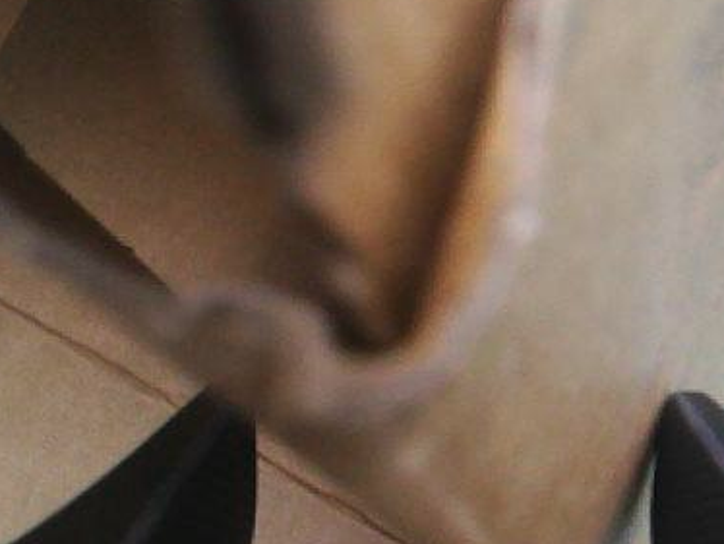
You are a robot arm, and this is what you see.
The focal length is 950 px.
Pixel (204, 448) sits 10 centimeters from the camera.
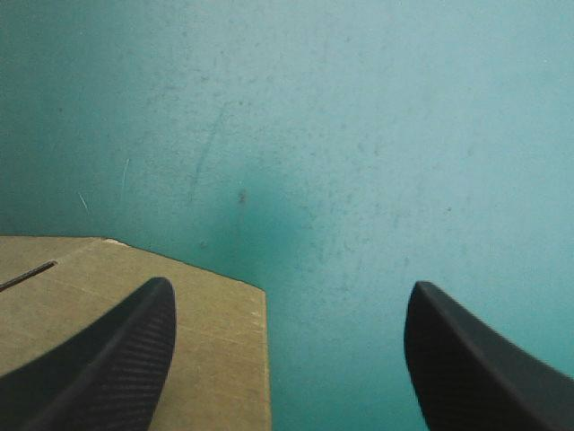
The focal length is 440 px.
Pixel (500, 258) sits 29 centimeters from the camera.
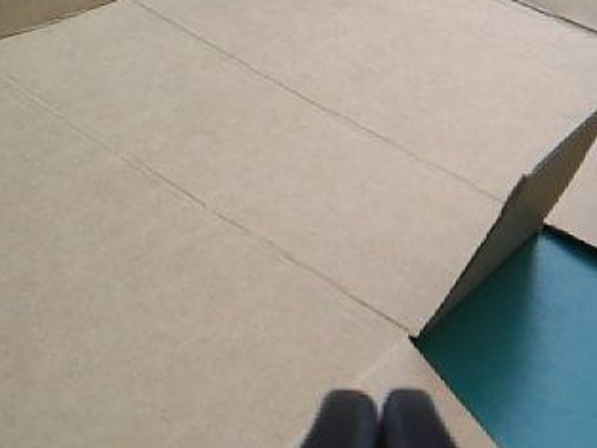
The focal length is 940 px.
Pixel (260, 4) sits 54 centimeters from the camera.
